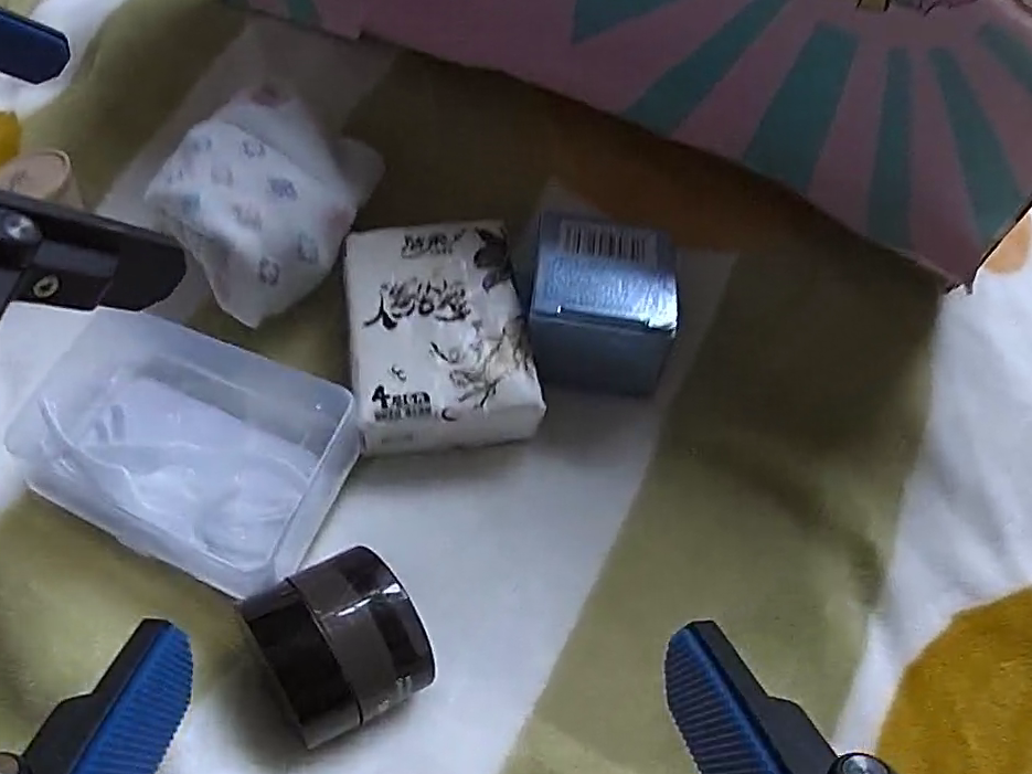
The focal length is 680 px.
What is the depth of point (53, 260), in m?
0.10
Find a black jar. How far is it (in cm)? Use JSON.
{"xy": [339, 646], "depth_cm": 12.4}
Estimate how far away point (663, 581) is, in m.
0.15
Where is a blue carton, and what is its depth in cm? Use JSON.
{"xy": [605, 294], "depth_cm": 16.0}
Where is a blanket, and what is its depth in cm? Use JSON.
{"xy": [918, 470], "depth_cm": 15.4}
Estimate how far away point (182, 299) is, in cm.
19.4
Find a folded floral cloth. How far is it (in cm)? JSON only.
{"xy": [258, 194], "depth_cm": 16.9}
